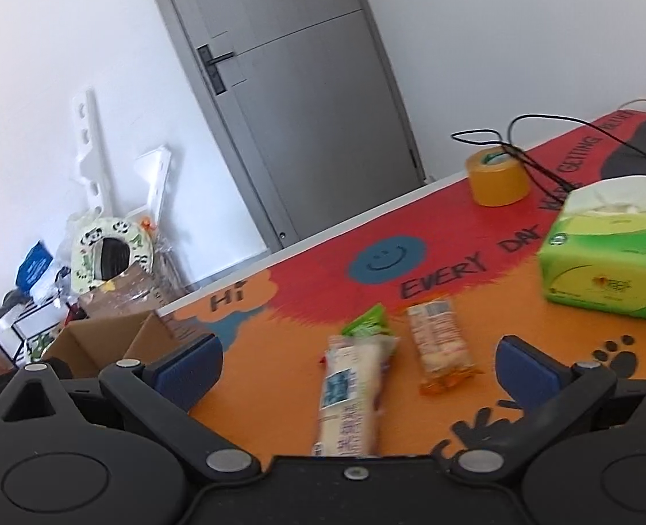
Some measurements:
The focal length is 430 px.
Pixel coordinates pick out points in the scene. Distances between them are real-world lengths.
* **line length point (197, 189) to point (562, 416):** 202 centimeters
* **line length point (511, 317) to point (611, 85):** 63 centimeters
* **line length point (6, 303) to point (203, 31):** 172 centimeters
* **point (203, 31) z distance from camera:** 164 centimeters
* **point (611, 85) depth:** 65 centimeters
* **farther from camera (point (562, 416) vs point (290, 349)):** Point (290, 349)
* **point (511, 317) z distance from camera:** 35 centimeters
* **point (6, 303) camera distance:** 184 centimeters
